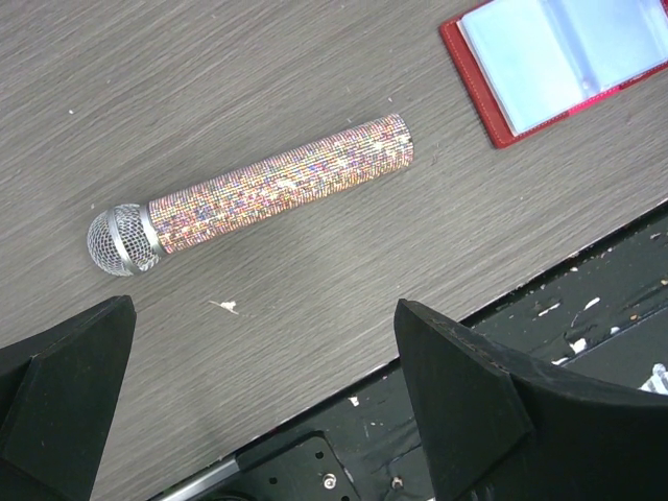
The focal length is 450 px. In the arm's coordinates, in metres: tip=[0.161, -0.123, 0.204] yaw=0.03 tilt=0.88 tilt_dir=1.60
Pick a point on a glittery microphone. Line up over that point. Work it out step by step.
Glittery microphone: pixel (137, 232)
Where the gripper would land: (265, 277)
Offset right in the image ~ -0.084 m
Offset up in the image ~ 0.033 m
Image right, in the arm's axes = (cos(yaw), sin(yaw)) = (cos(0.03), sin(0.03)) = (1.000, 0.030)
Image up, in the arm's axes = (-sin(yaw), cos(yaw)) = (-0.030, 1.000)
Move = offset right * image right + offset up * image up = -0.084 * (1.000, 0.030) + 0.033 * (-0.030, 1.000) = (-0.085, 0.030) m
Goal = tip + move = (0.161, -0.123) + (-0.085, 0.030) = (0.076, -0.093) m
Length of the move = sqrt((-0.085)**2 + 0.030**2) = 0.090 m
Lined up to begin with (within 0.02 m)? 0.090 >= 0.02, so no
